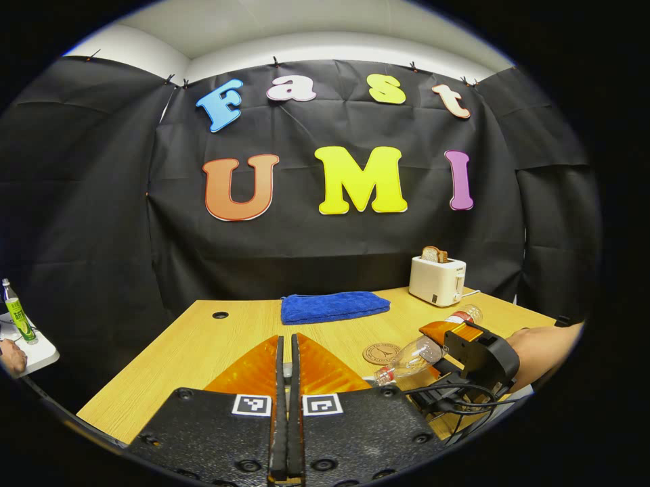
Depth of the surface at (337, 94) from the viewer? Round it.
30 inches

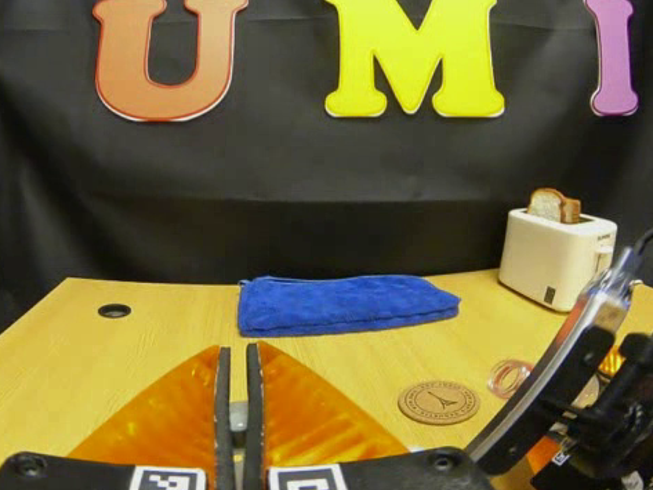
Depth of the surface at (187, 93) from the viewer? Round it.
27 inches

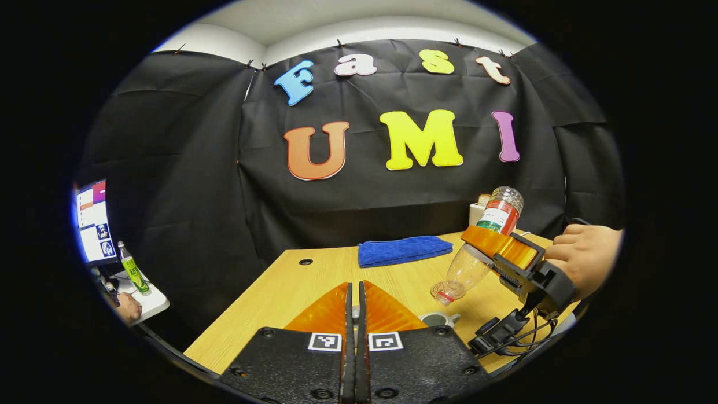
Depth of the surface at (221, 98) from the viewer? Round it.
24 inches

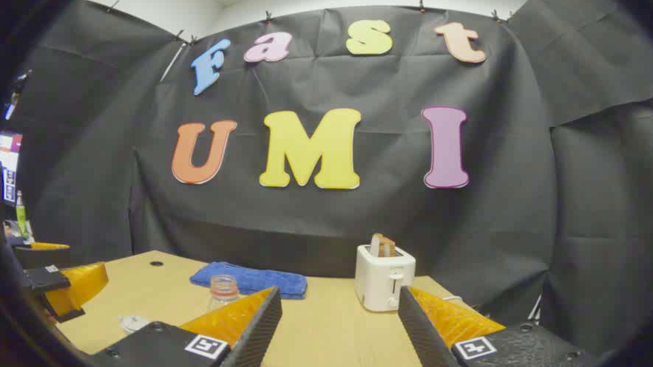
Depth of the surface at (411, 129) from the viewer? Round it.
29 inches

